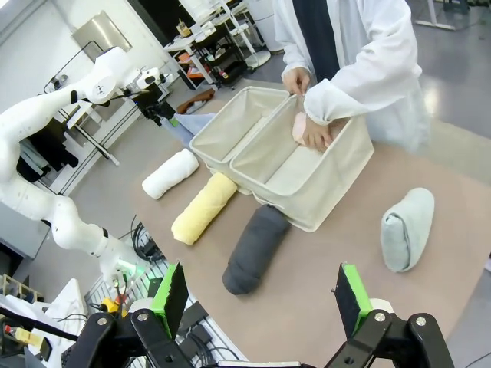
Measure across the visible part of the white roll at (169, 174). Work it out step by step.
Real span ≈ 8.3 cm
Edges: (162, 164), (177, 183)
Span in pixels = √((177 − 162)² + (183 − 164)²) = 24 px
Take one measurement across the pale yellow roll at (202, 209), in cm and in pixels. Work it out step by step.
Real span ≈ 7.3 cm
Edges: (192, 201), (213, 218)
Span in pixels = √((213 − 192)² + (218 − 201)²) = 27 px
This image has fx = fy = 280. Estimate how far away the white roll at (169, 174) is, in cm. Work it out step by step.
Depth = focal length × real span / span in pixels = 280 × 8.3 / 24 = 96.8 cm
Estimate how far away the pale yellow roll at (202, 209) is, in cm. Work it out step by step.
Depth = focal length × real span / span in pixels = 280 × 7.3 / 27 = 75.7 cm
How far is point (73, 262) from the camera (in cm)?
270.2
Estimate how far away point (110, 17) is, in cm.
323.5
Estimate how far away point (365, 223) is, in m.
0.558
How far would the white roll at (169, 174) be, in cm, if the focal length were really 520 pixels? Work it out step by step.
Depth = focal length × real span / span in pixels = 520 × 8.3 / 24 = 179.8 cm
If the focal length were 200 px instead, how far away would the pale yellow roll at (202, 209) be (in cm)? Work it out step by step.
Depth = focal length × real span / span in pixels = 200 × 7.3 / 27 = 54.1 cm
